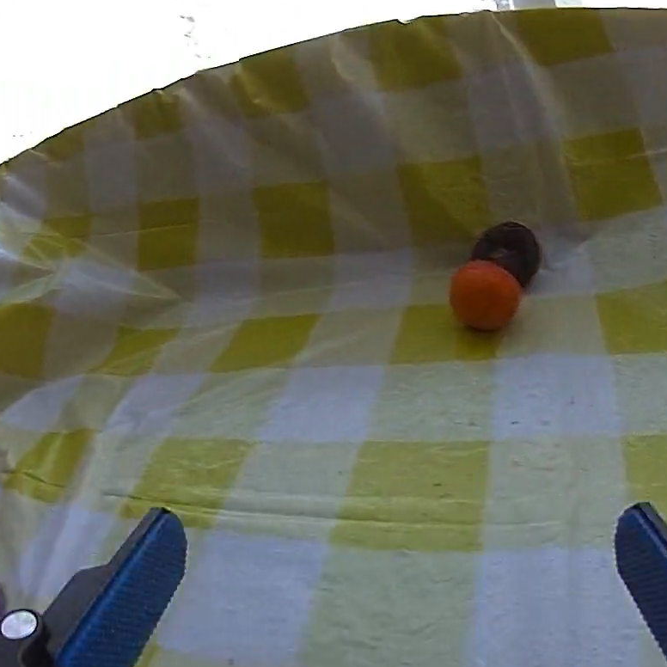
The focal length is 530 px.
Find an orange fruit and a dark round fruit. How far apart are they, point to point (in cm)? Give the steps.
Orange fruit: at (485, 296), depth ≈ 26.9 cm
Dark round fruit: at (510, 247), depth ≈ 30.7 cm
Gap in the image plane ≈ 4.1 cm
Depth gap = 30.7 - 26.9 = 3.8 cm
Total distance = √(gap in the image plane² + depth gap²) = √(4.1² + 3.8²) = 5.6 cm
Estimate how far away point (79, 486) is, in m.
0.244
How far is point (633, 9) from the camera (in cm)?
27.7
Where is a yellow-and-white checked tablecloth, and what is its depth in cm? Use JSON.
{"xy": [405, 659], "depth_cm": 15.1}
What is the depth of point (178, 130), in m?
0.356
